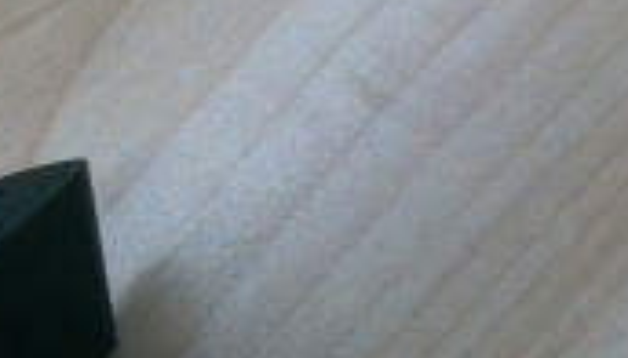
The z-distance from the camera to pixel (1, 85) is 0.12 m.
The estimated distance from pixel (60, 155) to pixel (626, 213) is 0.08 m.
The distance from the camera to pixel (301, 323) is 0.10 m.
The scene depth at pixel (9, 224) is 0.07 m.
The depth of pixel (242, 85) is 0.11 m.
The distance from pixel (337, 242) to pixel (9, 224) is 0.04 m.
